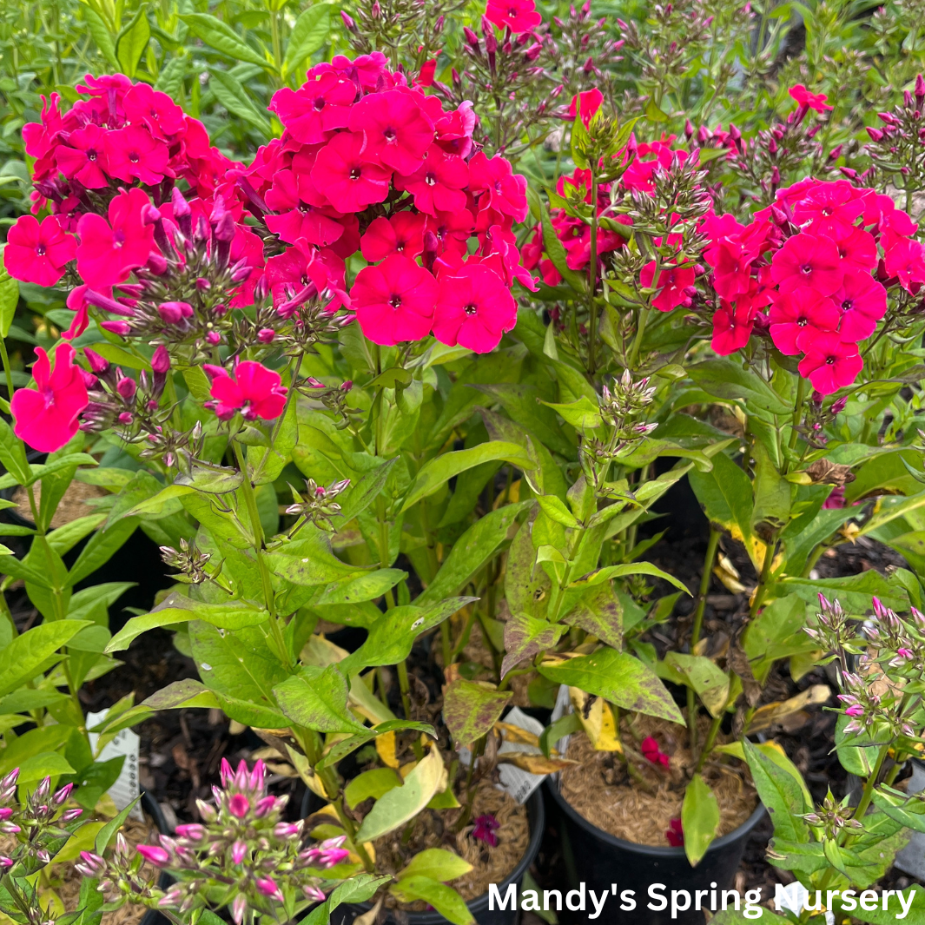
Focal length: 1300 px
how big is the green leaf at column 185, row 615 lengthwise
11 cm
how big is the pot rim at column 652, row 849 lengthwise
17 cm
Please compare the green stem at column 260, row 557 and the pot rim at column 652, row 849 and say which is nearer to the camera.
The green stem
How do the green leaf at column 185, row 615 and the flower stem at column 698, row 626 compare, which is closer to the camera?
The green leaf
